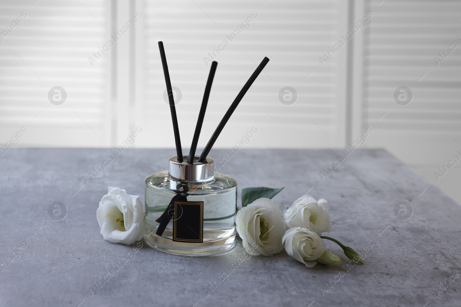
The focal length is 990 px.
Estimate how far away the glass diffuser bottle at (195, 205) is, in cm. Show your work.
Edge pixels: (186, 154), (186, 255)
Actual size: about 9.6 cm
Size in pixels = 255 - 154 = 101 px
Depth = focal length * actual size / size in pixels = 990 * 9.6 / 101 = 94.1 cm
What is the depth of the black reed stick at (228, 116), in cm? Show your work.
Edge pixels: (266, 57), (198, 162)
Actual size: about 11.9 cm
Size in pixels = sqrt((266 - 198)^2 + (162 - 57)^2) = 125 px
Depth = focal length * actual size / size in pixels = 990 * 11.9 / 125 = 94.2 cm
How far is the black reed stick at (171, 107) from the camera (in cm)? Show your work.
Edge pixels: (160, 41), (181, 162)
Actual size: about 11.8 cm
Size in pixels = sqrt((181 - 160)^2 + (162 - 41)^2) = 123 px
Depth = focal length * actual size / size in pixels = 990 * 11.8 / 123 = 95.0 cm
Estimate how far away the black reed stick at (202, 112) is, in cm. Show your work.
Edge pixels: (215, 61), (189, 163)
Actual size: about 10.0 cm
Size in pixels = sqrt((215 - 189)^2 + (163 - 61)^2) = 105 px
Depth = focal length * actual size / size in pixels = 990 * 10.0 / 105 = 94.3 cm
